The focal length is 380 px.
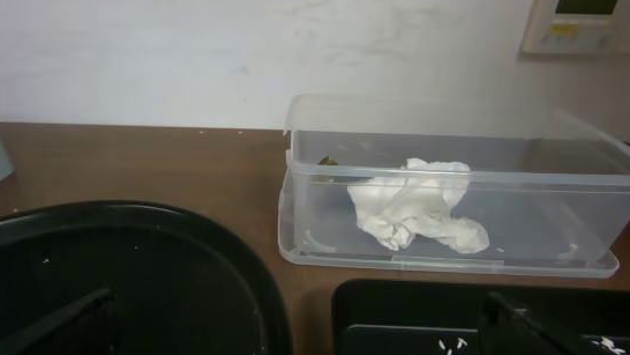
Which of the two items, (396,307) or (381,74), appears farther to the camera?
(381,74)

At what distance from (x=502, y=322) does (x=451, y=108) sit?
1.306ft

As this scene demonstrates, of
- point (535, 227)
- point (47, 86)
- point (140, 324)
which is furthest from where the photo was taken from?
point (47, 86)

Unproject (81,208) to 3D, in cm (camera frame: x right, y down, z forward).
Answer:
(-24.4, 3.2, 37.8)

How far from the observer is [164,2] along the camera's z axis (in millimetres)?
521

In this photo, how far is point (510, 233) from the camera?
0.36 meters

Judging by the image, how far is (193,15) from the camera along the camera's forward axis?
53.0 centimetres

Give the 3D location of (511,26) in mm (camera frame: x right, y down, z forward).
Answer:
(286, -220, 551)

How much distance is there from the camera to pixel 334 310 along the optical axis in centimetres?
26.8

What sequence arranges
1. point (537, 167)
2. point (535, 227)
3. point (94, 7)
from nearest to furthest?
point (535, 227) < point (537, 167) < point (94, 7)

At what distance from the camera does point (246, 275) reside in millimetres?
324

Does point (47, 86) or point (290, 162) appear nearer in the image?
point (290, 162)

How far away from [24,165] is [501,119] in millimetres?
617

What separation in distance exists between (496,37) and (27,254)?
0.65 metres

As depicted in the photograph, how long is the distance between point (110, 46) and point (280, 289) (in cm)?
46.5

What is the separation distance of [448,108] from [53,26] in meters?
0.57

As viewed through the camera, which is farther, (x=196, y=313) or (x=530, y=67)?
(x=530, y=67)

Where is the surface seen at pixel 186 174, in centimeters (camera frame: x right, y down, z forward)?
(-17.0, -0.5, 48.6)

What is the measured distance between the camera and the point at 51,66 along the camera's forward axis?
56.0cm

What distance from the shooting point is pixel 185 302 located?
0.30m

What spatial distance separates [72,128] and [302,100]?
0.42 metres

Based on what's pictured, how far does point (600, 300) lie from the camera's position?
0.948 feet

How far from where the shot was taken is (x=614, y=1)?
532 mm
